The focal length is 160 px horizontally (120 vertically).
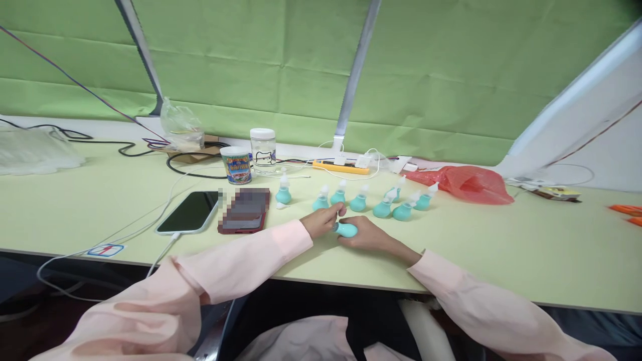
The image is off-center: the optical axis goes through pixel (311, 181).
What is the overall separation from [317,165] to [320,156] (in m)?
0.096

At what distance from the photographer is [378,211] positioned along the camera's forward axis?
0.373 m

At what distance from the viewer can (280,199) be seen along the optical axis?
381 mm

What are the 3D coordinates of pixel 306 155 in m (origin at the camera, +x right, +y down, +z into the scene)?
(-0.023, -0.149, 0.687)

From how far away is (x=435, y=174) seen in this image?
56.3cm

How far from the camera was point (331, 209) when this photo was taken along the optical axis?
271 millimetres

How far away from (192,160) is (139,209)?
246 millimetres

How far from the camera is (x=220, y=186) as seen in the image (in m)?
0.445

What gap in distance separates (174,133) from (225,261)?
559 mm

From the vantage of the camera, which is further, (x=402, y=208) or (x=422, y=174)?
(x=422, y=174)

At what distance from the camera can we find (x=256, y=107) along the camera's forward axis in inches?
24.04

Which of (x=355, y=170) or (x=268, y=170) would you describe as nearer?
(x=268, y=170)

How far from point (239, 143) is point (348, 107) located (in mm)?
487

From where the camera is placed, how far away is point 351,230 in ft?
0.892

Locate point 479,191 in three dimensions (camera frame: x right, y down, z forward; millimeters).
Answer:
(588, 47, 559)

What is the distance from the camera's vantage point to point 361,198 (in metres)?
0.372

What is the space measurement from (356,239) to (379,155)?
1.574 feet

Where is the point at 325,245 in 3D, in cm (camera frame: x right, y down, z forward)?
(2.4, 15.7, 29.4)

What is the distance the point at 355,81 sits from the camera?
22.81 inches

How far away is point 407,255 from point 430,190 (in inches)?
9.97
